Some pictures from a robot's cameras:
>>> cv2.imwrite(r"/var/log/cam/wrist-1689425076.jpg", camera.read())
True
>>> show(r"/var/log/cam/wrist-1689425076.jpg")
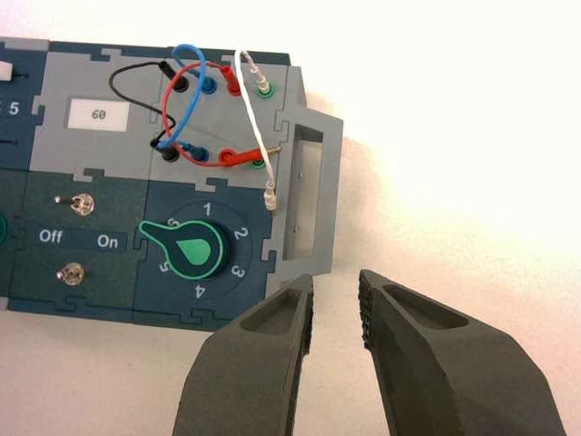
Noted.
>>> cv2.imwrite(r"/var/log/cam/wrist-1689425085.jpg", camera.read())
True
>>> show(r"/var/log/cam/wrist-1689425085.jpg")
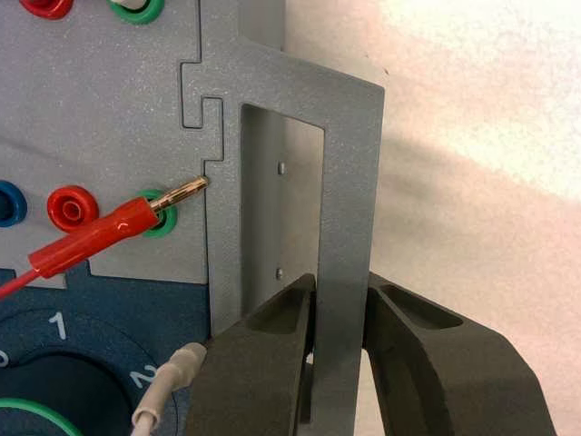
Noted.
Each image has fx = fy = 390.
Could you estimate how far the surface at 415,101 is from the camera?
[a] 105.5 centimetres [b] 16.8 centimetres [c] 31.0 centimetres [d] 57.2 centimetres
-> [b]
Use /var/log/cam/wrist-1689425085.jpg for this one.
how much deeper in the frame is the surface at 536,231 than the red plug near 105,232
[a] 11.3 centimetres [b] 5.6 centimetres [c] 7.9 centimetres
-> [c]
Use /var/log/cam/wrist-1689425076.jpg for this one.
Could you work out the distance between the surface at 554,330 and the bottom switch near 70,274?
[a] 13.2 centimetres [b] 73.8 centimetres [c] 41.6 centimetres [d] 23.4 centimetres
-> [c]
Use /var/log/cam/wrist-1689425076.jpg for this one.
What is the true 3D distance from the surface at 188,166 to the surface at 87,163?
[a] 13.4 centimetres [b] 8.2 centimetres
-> [b]
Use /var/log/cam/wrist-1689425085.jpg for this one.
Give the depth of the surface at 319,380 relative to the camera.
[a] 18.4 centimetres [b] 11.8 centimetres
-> [b]
